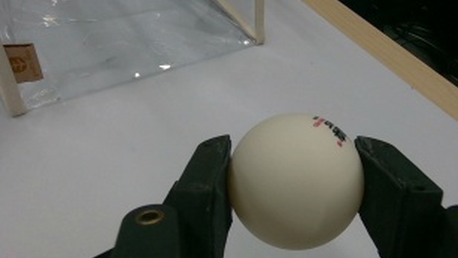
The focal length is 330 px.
relative to the camera, is the white ball farther or closer than the small tan label?
closer
If the small tan label stays put, which way does the white ball go to reach it, right or left?
left
If the white ball were slid to the small tan label, which way would it move in the image, down or up?
up
